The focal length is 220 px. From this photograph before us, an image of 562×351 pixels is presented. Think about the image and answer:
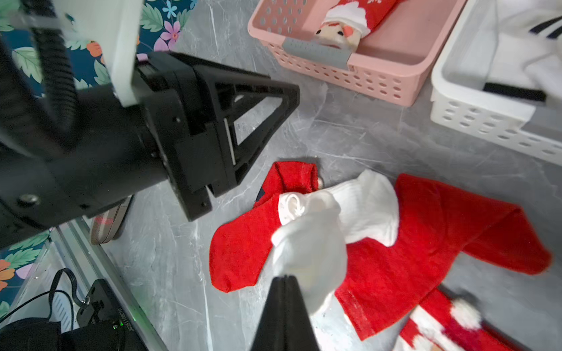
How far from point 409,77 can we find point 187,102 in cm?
17.1

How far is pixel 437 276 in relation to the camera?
0.20 m

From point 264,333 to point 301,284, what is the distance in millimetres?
35

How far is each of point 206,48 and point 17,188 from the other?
41.4 centimetres

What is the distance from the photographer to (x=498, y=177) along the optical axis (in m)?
0.21

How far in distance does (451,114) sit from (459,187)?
0.07 m

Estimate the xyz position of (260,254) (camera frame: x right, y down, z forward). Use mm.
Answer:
(-25, 88, 279)

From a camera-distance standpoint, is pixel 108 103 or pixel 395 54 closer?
pixel 108 103

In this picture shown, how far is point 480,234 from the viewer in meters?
0.19

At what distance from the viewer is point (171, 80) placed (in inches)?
3.99

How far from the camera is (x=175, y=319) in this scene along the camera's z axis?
1.059 feet

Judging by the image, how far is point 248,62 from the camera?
0.37 m

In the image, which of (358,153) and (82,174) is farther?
(358,153)

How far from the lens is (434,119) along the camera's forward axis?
8.98 inches

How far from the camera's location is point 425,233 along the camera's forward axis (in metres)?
0.21

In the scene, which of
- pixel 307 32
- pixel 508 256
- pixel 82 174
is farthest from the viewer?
pixel 307 32

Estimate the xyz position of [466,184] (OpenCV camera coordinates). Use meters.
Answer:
(0.178, 0.008, 0.218)
